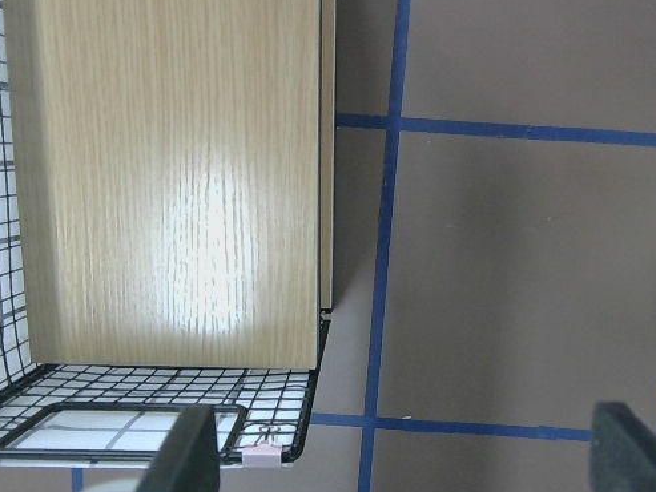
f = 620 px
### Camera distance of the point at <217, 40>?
413 mm

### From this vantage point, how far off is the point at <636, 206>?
463 mm

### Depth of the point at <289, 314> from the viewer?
450 mm

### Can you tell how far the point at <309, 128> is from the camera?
442 mm

